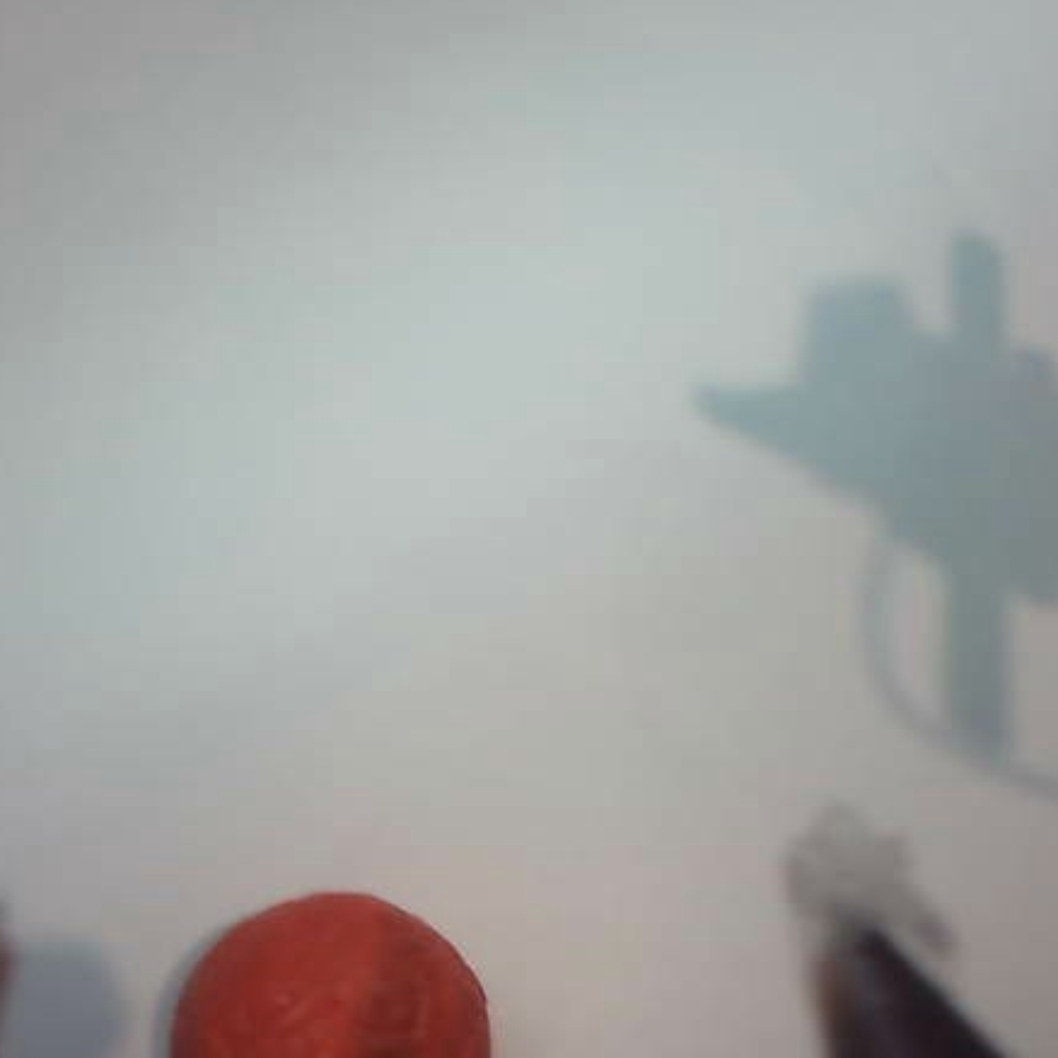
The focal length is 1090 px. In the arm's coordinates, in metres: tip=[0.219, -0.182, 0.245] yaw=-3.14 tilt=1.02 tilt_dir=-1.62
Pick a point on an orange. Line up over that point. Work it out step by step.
Orange: at (334, 989)
Going straight down, the gripper lands at: (386, 1043)
Error right in the image: about -0.012 m
Error up in the image: about 0.010 m
Image right, in the arm's axes = (cos(yaw), sin(yaw)) = (cos(-3.14), sin(-3.14)) = (-1.000, -0.002)
Image up, in the arm's axes = (-sin(yaw), cos(yaw)) = (0.002, -1.000)
Move = error right * image right + error up * image up = -0.012 * (-1.000, -0.002) + 0.010 * (0.002, -1.000) = (0.012, -0.010) m
Target = tip + move = (0.219, -0.182) + (0.012, -0.010) = (0.231, -0.192) m
Length of the move = sqrt(0.012^2 + (-0.010)^2) = 0.016 m
Lined up before moving (within 0.02 m)? 0.016 < 0.02, so yes
